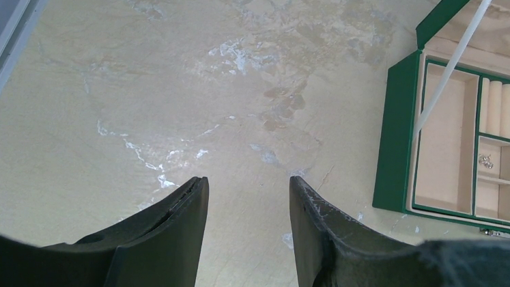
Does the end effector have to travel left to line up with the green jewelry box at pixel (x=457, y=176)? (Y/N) N.
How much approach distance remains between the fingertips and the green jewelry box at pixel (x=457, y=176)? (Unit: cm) Approximately 9.1 centimeters.
